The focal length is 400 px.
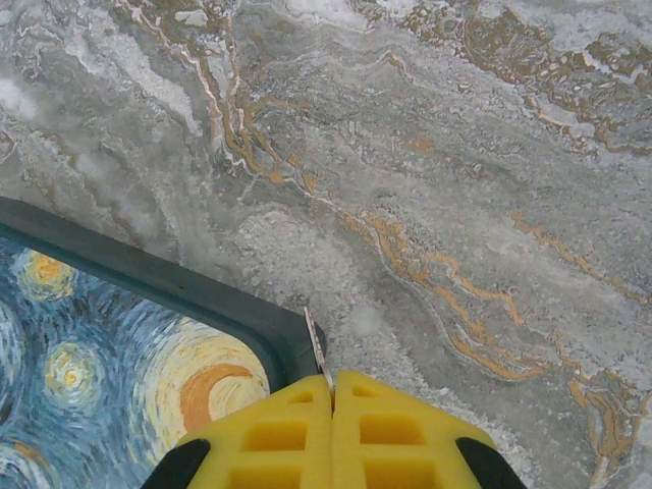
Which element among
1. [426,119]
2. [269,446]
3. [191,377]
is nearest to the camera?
[269,446]

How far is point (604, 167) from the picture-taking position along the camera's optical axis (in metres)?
0.151

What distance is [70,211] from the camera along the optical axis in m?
0.181

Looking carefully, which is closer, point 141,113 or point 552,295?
point 552,295

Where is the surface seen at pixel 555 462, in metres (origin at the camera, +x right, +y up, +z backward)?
(0.082, -0.078, -0.142)

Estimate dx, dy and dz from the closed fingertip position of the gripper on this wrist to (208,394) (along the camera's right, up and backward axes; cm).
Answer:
(-4.3, -1.7, -4.5)

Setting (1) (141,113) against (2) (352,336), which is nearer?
(2) (352,336)

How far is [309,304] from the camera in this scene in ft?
0.529

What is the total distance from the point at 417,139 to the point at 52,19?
18.9cm

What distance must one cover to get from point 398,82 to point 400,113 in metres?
0.014

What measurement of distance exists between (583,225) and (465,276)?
4.8 cm

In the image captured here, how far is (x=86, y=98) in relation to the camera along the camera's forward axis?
188mm

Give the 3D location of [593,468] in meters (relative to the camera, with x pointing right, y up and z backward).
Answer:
(0.095, -0.079, -0.140)

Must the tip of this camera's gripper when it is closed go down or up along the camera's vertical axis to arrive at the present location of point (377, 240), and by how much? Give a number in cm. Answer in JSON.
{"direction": "up", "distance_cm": 3.7}

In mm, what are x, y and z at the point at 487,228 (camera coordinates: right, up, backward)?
(62, 6, -155)

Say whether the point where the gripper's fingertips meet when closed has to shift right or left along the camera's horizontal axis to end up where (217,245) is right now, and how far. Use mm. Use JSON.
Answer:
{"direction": "left", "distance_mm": 48}

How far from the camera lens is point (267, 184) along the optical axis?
17.0 centimetres

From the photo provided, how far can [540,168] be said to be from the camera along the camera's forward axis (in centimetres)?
15.4

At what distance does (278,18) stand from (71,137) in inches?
4.39

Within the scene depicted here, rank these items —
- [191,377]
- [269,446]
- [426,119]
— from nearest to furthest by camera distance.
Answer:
[269,446], [191,377], [426,119]

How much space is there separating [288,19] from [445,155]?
3.67 inches

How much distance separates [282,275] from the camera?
0.164m

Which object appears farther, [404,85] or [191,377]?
[404,85]

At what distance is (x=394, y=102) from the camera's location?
166 mm

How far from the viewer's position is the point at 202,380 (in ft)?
0.458

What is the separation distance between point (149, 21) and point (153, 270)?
4.74 inches

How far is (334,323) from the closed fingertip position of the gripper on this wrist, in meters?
0.066
